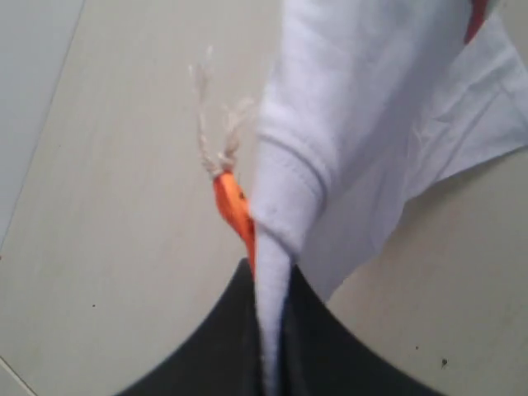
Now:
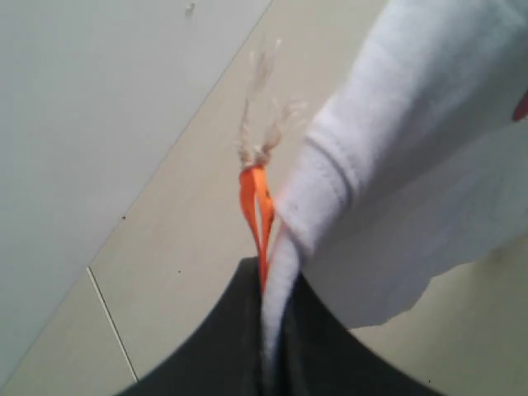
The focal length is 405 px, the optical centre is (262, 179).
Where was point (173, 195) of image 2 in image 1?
[54, 214]
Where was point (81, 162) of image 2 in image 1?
out of view
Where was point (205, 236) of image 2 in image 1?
[113, 254]
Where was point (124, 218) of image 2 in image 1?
[0, 257]
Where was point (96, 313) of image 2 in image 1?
[5, 381]
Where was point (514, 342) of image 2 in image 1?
[498, 278]
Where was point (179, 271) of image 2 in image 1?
[94, 305]
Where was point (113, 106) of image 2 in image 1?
out of view
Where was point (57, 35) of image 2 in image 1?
out of view
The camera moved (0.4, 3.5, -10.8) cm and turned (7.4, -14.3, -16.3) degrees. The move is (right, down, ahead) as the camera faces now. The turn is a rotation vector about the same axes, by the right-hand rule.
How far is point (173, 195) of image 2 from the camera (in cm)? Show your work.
Match in image 1: (54, 214)
Lens distortion: small
Without the rotation = (54, 214) rotated by (-7.4, 14.3, 16.3) degrees = (159, 220)
Disparity in y = 220 − 195 = 25 px
Pixels from centre = 220 − 179 = 41 px
Depth = (focal length × move down − pixels from centre × move ahead) / disparity = (405 × 3.5 − 41 × (-10.8)) / 25 = (1417.5 − (-442.8)) / 25 = 1860.3 / 25 = 74.4 cm
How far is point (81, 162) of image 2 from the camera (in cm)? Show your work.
Match in image 1: out of view, so can't triangulate
Depth ≈ 67.8 cm
